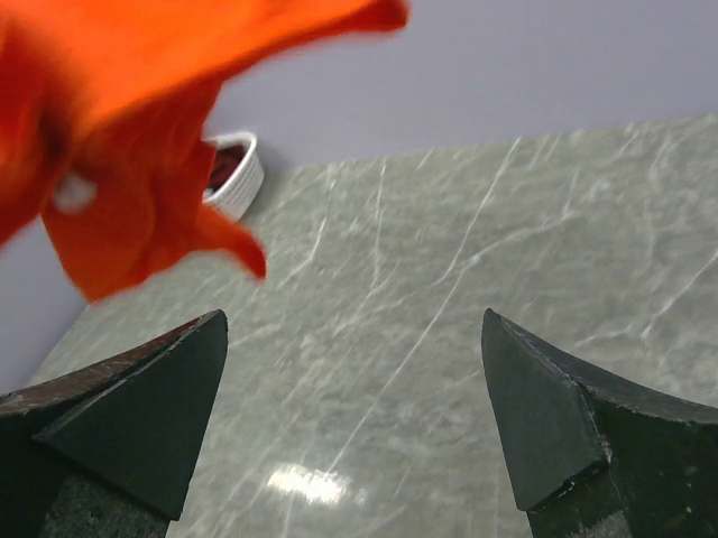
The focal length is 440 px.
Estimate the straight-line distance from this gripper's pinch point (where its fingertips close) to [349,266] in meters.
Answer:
0.52

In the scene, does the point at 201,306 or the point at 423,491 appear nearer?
the point at 423,491

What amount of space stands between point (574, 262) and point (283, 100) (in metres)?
0.59

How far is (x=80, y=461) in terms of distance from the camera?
74 mm

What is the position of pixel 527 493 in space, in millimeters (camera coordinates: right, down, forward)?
(38, 54, 105)

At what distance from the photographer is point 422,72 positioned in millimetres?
705

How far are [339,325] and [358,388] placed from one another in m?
0.10

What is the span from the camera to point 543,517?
0.314 feet

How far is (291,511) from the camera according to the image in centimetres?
45.0

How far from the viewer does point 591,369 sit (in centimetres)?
9.4

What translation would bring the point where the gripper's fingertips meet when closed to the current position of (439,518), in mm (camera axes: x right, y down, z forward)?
(70, 212, 251)

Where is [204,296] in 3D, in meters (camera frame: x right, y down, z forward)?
(-0.274, 0.049, 0.737)

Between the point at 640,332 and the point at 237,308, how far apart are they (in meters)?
0.54

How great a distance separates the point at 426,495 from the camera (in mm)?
416

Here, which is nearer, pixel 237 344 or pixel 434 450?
pixel 434 450

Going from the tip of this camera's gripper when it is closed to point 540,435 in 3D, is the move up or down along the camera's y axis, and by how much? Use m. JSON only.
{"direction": "down", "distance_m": 0.019}

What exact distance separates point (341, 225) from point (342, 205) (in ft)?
0.18

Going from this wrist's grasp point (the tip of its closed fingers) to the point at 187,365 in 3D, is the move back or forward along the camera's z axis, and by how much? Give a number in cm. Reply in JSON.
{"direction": "back", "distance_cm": 3.2}

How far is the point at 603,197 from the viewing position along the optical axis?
1.923 feet

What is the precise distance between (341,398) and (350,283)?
0.18 m

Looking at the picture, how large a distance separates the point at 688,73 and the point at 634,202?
0.688ft

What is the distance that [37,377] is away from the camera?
0.76 m

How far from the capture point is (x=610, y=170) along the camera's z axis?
61.5 cm

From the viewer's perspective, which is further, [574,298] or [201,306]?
[201,306]

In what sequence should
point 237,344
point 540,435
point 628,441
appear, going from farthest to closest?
point 237,344
point 540,435
point 628,441

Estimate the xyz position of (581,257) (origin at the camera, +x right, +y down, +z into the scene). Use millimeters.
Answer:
(261, -12, 536)

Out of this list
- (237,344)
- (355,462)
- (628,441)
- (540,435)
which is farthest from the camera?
(237,344)
